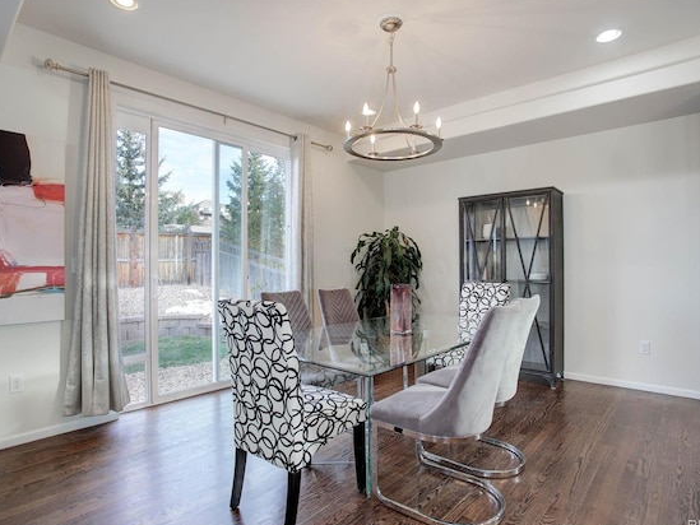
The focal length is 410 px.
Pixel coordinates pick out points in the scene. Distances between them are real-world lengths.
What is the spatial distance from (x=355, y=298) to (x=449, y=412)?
3422mm

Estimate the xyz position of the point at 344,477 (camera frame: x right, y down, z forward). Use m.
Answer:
(-0.03, 1.21, 2.30)

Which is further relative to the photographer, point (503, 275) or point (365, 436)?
point (503, 275)

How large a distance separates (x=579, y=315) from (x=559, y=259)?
614 millimetres

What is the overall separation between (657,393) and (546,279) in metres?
1.36

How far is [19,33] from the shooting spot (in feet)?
9.36

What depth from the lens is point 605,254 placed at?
395 cm

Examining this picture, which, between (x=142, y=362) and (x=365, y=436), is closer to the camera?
(x=365, y=436)

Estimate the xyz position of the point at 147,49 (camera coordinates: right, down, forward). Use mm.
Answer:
(-1520, -1605, 3143)

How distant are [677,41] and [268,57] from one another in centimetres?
304

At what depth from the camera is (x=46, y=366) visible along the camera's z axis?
294 centimetres

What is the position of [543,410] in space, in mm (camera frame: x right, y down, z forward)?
(1557, 1192, 3242)

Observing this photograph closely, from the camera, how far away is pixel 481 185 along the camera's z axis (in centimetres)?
478

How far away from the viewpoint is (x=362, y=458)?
7.11ft

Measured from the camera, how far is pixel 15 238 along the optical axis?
109 inches

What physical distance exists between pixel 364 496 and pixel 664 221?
354 cm

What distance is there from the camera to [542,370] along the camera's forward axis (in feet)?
12.8

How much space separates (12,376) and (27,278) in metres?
0.66

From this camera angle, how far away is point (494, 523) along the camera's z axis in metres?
1.82

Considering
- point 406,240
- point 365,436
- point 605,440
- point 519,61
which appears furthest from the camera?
point 406,240

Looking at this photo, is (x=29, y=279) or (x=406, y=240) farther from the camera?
(x=406, y=240)

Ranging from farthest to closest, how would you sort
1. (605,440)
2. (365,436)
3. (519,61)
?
(519,61), (605,440), (365,436)

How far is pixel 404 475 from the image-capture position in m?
2.29
